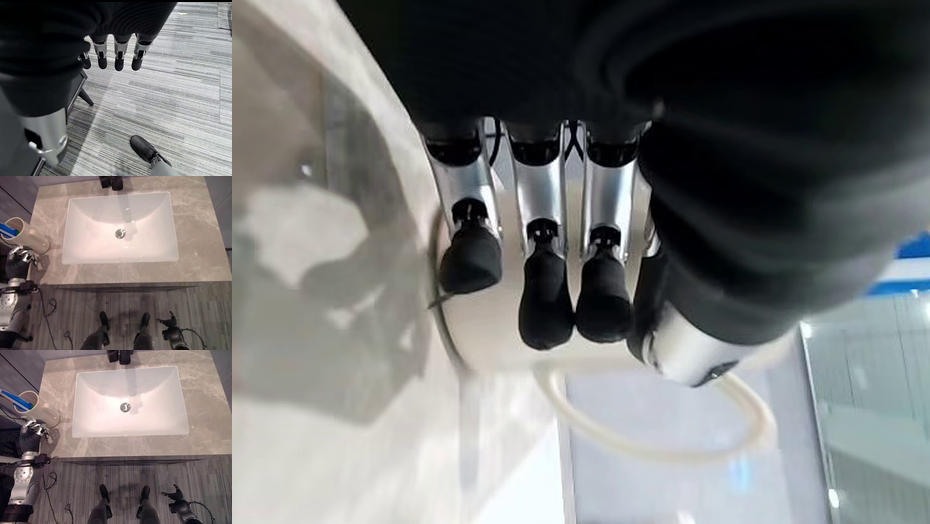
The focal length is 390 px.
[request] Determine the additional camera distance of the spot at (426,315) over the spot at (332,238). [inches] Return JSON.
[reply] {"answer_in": 1.8}
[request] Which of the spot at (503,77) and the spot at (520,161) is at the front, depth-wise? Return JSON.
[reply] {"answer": "spot at (503,77)"}
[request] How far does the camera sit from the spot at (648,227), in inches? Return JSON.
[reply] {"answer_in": 5.6}
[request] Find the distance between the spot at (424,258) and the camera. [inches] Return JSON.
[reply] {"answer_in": 6.0}
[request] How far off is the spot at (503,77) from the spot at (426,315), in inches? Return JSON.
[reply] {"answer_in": 4.2}
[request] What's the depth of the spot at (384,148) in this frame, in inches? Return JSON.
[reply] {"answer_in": 5.3}
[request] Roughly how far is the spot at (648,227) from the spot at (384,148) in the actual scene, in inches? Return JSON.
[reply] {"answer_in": 3.7}
